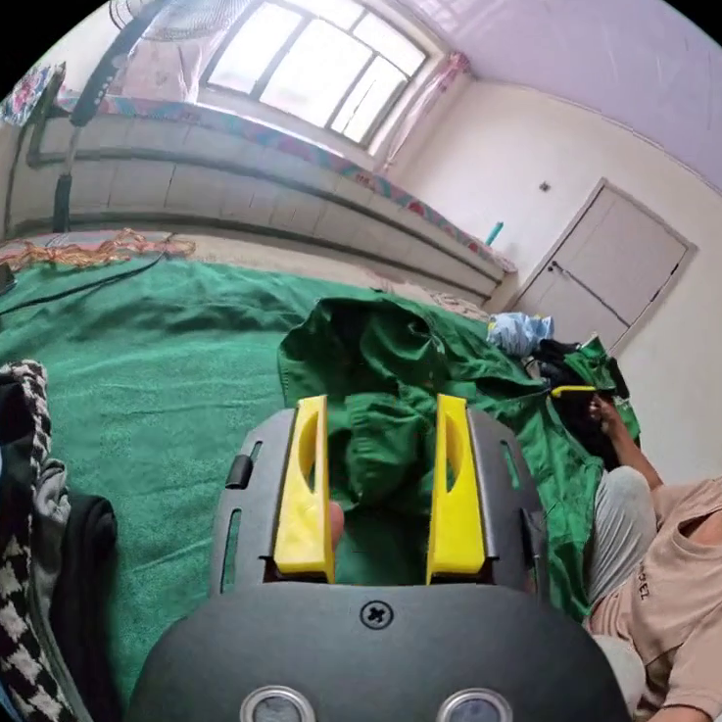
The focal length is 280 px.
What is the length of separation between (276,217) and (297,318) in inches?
42.30

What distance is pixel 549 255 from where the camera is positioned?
260.1 centimetres

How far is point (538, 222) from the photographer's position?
8.705 ft

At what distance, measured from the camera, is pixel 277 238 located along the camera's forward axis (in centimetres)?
144.5

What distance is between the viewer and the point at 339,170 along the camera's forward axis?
1.327 metres

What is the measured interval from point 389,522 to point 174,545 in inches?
9.62

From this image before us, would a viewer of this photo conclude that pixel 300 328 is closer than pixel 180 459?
No

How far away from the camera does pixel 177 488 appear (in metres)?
0.230

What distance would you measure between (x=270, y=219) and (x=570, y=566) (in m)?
1.741

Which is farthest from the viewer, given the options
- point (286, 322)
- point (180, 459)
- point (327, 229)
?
point (327, 229)

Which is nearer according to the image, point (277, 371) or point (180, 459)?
point (180, 459)

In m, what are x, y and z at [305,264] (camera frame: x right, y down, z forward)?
(-0.189, -0.328, 0.906)

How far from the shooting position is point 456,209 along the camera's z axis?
336.0 cm

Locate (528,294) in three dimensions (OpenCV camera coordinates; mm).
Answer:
(1927, -844, 2846)

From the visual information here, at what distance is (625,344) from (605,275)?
0.761m

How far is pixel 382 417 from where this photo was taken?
0.314 meters

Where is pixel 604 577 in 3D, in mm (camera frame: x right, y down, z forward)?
(696, 589, 417)

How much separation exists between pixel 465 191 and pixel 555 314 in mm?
2018

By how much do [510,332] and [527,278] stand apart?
229.5 centimetres

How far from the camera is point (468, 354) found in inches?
31.23

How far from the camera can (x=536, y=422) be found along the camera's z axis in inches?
26.08

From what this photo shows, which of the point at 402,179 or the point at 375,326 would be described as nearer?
the point at 375,326

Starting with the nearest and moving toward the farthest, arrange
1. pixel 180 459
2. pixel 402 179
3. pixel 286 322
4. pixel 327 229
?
pixel 180 459 < pixel 286 322 < pixel 327 229 < pixel 402 179
